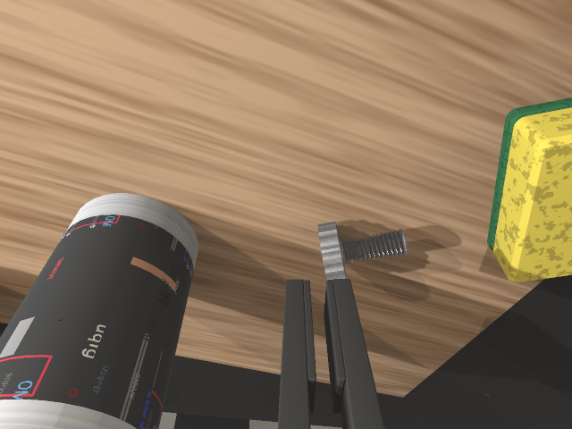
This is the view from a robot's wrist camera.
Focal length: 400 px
Query: Is the closest approach of the TCP's axis to the bolt seen at (356, 248) within 50 mm?
Result: Yes
Query: is the gripper right of the bottle seen at (101, 321)
Result: Yes
Query: How far ahead along the tool axis is the bolt seen at (356, 248) from the TCP (mm)? Just the number.
Result: 42
Query: In which direction and by how much should the end effector translate sideways to align with point (522, 76) (mm)? Just the number. Count left as positive.
Result: -75
Query: Sideways, where's point (556, 96) compared to the fingertips (mm)? Just the number. Positive means left.
Result: -91
Query: How much do the fingers need to go left or right to get in line with point (438, 104) (mm)? Just the number. Count left as positive.
Result: -48
